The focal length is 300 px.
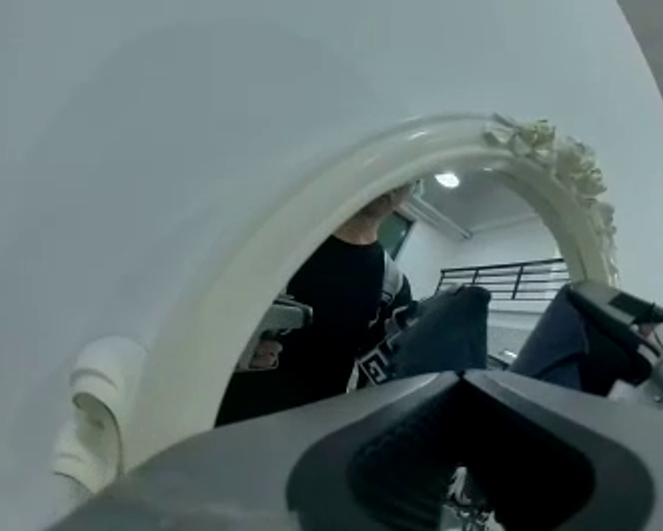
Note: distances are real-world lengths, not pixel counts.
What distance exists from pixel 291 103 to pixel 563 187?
0.320 meters

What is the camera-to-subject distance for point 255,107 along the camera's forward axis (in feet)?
0.746

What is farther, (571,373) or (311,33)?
(311,33)

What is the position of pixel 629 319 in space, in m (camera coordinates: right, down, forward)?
(0.199, 0.048, 0.143)

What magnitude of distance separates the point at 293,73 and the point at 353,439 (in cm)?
25.9

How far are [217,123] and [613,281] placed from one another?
501mm

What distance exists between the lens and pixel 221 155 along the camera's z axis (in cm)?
22.3

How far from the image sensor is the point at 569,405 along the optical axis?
2.58 inches

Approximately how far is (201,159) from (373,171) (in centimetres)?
12.6

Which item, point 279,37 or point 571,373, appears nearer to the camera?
point 571,373

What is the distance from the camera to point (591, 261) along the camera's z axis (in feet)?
1.031

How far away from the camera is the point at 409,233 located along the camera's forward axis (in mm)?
7012

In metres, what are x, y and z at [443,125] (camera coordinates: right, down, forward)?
(0.093, -0.125, 0.236)

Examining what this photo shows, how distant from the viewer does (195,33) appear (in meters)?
0.213

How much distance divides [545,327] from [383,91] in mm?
262

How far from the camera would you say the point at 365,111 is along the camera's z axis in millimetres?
247

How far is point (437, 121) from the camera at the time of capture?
235 mm

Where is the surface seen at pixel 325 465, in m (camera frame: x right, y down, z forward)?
(-0.004, 0.044, 0.065)

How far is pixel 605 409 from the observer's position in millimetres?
57

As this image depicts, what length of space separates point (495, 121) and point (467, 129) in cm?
4.4
